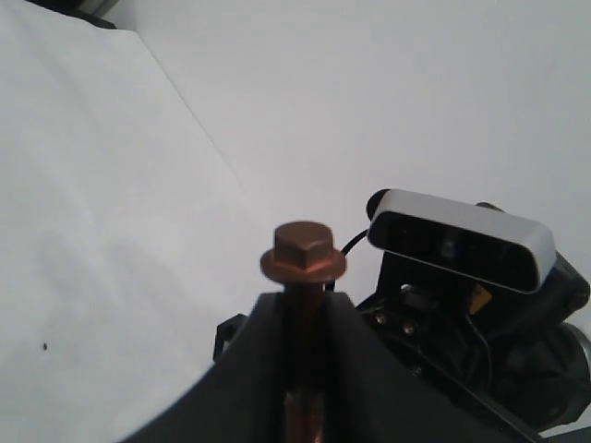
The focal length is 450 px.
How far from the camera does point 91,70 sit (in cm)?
56.5

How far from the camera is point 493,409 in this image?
0.620 feet

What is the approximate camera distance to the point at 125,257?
1.333ft

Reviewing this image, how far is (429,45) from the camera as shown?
647 mm

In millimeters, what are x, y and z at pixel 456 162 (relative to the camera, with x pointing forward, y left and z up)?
(667, -234, 57)

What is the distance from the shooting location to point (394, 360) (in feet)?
0.273

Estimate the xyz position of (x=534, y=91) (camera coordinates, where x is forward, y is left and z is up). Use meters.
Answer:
(0.629, -0.325, 0.151)

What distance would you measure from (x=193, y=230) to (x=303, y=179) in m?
0.242

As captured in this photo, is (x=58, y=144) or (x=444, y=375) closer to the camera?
(x=444, y=375)

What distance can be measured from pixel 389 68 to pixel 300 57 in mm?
134

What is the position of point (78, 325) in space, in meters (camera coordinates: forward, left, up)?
(0.323, 0.153, -0.087)

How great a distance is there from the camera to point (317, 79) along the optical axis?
2.268ft

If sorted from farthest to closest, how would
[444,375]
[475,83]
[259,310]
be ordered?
[475,83] > [444,375] > [259,310]

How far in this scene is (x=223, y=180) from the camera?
697 millimetres

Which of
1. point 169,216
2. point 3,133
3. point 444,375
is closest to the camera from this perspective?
point 444,375

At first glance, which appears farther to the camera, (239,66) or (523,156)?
(239,66)

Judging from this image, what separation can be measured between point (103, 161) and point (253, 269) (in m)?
0.232

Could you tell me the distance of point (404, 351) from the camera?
0.195 m

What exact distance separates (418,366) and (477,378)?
0.98 inches

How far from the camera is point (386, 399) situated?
0.230 ft

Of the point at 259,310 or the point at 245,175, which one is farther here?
the point at 245,175

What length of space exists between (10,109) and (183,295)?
225 mm

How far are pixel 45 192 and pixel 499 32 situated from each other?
1.918 ft
